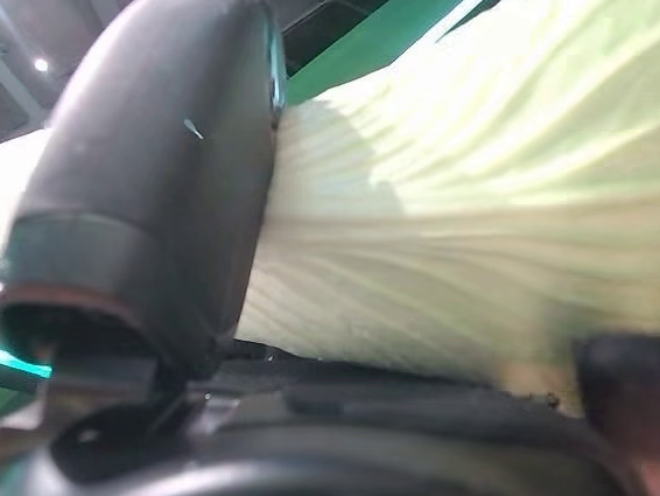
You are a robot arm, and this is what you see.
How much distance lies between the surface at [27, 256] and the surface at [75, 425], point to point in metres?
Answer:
0.023
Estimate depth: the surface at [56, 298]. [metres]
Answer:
0.043
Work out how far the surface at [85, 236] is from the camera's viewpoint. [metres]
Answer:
0.045
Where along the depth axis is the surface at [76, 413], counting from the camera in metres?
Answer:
0.045
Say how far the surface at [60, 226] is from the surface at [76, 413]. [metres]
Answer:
0.025
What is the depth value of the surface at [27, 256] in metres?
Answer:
0.044
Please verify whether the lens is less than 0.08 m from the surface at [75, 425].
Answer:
yes
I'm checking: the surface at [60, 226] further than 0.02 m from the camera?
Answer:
yes
